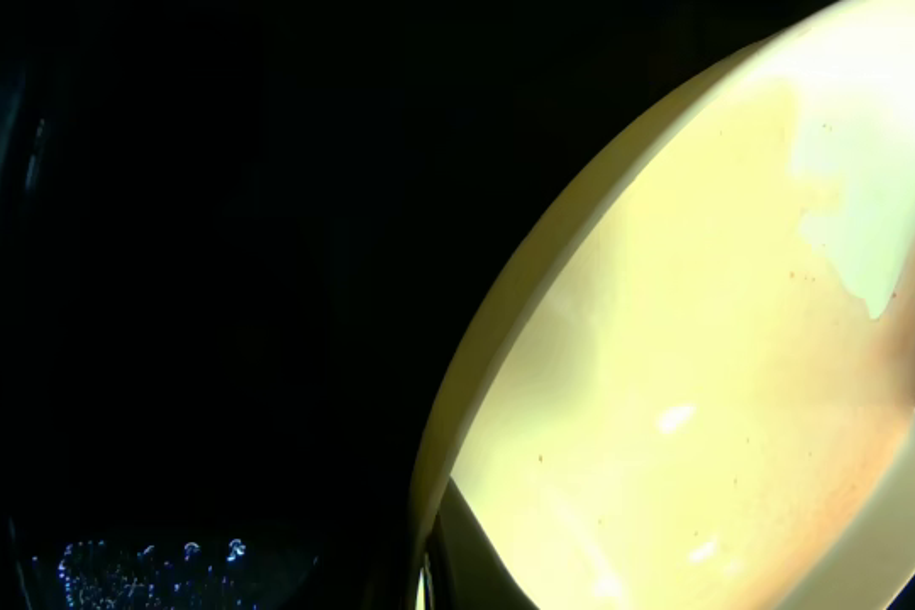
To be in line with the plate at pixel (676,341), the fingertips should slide 5.6 centimetres right.
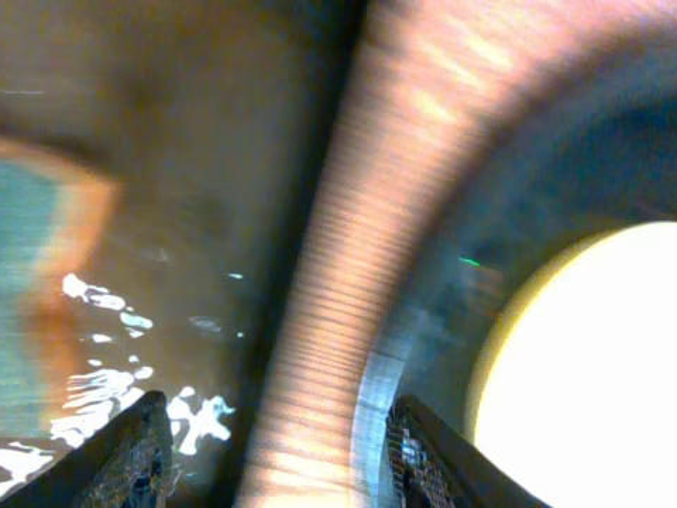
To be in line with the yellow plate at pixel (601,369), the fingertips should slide 18.0 centimetres right.
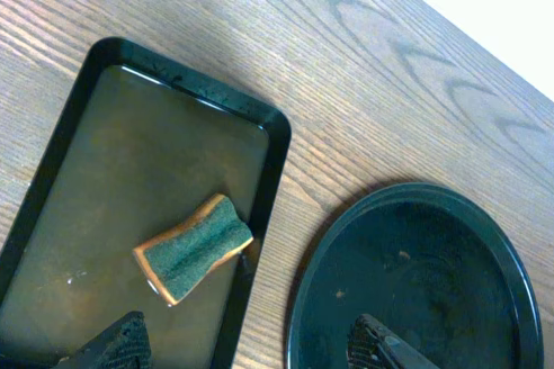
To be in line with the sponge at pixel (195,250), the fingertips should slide 4.6 centimetres left.
